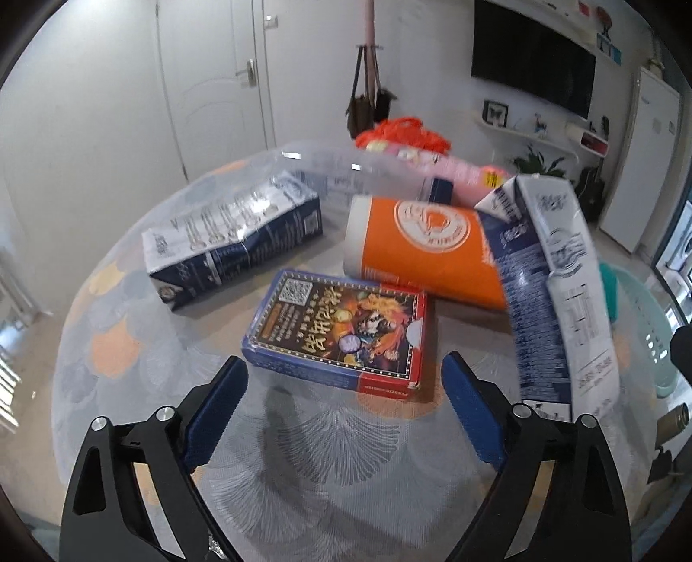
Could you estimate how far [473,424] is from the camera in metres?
0.075

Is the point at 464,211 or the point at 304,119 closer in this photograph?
the point at 464,211

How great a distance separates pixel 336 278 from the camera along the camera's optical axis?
15.7 centimetres

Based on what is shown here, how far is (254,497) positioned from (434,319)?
137mm

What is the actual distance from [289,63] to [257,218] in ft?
5.670

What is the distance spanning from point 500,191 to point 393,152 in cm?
13.1

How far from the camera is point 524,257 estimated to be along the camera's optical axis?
4.12 inches

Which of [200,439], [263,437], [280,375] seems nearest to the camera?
[200,439]

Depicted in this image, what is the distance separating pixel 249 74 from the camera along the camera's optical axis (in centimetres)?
125.9

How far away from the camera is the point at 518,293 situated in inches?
4.38

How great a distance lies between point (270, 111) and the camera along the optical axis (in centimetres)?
146.5

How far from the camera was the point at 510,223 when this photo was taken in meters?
0.110

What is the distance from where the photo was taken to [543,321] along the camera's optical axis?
0.097 meters

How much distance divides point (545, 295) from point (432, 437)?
84 millimetres

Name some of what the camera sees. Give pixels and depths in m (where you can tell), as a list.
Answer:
- round table [130,345]: 0.138 m
- clear bottle [346,169]
- orange cup [424,250]: 0.138 m
- card box [341,333]: 0.132 m
- orange bag [402,132]: 0.255 m

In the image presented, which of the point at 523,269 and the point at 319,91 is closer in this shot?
the point at 523,269

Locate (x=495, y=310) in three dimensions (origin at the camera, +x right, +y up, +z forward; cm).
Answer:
(9.7, -1.6, 15.3)

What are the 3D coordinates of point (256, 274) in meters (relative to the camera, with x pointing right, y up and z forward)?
(-0.061, 0.008, 0.175)
